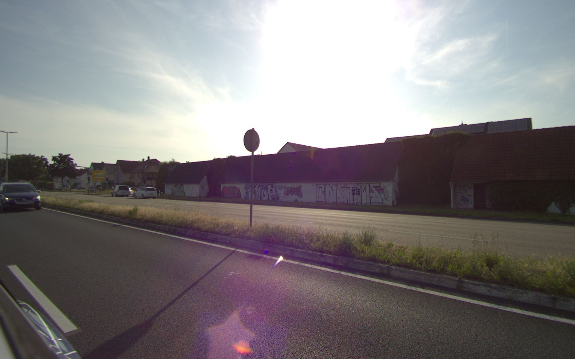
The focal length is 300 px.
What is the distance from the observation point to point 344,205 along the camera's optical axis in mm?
27311

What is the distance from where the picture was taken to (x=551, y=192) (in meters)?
20.9

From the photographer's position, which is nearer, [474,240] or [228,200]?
[474,240]

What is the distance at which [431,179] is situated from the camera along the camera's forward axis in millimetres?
28163

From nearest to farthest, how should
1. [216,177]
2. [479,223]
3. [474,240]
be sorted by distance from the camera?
[474,240]
[479,223]
[216,177]

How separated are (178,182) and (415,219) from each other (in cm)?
4645

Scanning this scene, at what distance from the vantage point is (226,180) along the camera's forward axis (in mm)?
45702

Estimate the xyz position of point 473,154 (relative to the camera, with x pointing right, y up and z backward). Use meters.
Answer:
(16.23, 2.00, -25.47)

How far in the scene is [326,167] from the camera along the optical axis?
115 ft

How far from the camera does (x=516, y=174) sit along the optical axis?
73.0ft

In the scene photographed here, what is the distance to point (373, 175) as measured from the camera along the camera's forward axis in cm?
2998

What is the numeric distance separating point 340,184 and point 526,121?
27219mm

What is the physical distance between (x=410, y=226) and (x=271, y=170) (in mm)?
29676

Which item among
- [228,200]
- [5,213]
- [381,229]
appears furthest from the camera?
[228,200]

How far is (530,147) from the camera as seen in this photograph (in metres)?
23.1

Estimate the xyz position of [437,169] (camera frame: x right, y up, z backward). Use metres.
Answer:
(14.53, 0.82, -27.99)

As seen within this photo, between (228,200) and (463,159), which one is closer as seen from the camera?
(463,159)

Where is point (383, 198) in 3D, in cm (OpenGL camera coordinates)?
(979, -189, -2914)

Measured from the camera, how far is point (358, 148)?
34.1m

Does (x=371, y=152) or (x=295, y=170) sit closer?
(x=371, y=152)

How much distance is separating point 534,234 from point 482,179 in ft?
50.1

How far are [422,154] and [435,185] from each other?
3.21 metres

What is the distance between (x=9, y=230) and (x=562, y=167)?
3067 centimetres
